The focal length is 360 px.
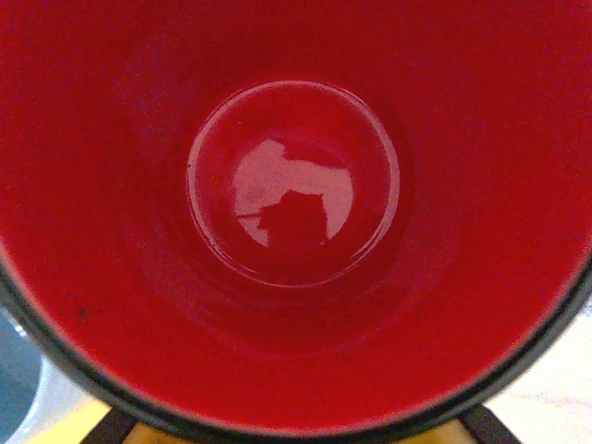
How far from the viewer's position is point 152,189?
101 millimetres

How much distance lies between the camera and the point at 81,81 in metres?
0.07

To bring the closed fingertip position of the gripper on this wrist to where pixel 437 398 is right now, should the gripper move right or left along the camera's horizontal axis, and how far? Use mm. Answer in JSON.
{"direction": "right", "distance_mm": 18}

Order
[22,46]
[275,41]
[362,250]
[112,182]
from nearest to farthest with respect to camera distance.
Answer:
[22,46] < [112,182] < [275,41] < [362,250]

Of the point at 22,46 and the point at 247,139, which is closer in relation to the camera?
the point at 22,46

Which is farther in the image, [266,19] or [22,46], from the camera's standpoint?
[266,19]

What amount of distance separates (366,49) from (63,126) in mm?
77

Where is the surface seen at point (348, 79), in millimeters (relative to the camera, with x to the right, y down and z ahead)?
(18, -47, 118)

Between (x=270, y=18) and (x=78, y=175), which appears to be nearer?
(x=78, y=175)

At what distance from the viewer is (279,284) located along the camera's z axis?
12.5cm

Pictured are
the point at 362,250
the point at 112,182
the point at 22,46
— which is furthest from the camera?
the point at 362,250

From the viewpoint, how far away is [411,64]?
9.2 centimetres

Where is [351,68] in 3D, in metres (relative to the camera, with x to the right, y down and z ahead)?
(0.018, -0.048, 0.112)

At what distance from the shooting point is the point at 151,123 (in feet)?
0.32

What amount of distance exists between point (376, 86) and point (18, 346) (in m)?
0.24

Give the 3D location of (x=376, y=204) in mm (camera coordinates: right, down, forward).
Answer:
(30, -6, 128)

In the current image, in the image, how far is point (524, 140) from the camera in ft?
0.20

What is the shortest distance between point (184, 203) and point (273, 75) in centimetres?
5.1

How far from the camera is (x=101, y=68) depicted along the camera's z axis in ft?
0.23

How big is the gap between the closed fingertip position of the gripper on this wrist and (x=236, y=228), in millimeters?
52

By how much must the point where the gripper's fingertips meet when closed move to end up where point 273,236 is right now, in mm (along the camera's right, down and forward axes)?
(-8, -30, 37)

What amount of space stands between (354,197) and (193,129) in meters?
0.06

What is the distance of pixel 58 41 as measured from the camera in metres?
0.06

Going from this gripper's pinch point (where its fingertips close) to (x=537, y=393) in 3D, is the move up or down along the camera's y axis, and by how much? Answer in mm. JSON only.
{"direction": "down", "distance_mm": 66}

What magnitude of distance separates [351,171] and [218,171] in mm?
47

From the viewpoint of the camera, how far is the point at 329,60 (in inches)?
4.40

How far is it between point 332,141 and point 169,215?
0.201ft
